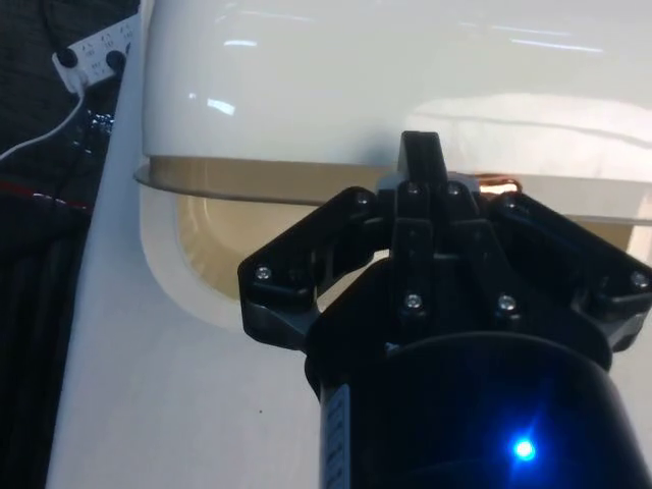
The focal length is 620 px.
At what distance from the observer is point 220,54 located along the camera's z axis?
263 millimetres

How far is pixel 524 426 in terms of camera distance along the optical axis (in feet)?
0.349

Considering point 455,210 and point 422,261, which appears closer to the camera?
point 422,261

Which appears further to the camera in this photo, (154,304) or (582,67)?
(154,304)

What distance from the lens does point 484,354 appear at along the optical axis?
0.120 metres

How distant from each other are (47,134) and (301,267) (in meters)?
1.298

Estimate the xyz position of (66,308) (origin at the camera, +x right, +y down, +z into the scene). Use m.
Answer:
(-0.536, 0.108, 1.281)

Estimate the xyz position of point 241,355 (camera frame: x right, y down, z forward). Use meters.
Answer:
(-0.080, 0.092, 0.574)

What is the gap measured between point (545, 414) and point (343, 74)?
8.01 inches

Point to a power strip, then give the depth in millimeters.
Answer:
[97, 46], 1268 millimeters

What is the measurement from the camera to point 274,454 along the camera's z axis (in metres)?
0.592

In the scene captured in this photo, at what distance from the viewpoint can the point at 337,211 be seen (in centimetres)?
17.9

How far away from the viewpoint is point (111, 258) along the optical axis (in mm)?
552

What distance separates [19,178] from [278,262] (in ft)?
4.422

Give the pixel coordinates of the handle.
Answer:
(499,185)

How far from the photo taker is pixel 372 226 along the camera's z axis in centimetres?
18.2

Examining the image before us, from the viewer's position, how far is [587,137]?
274 millimetres

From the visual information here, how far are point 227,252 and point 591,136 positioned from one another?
1.112 feet
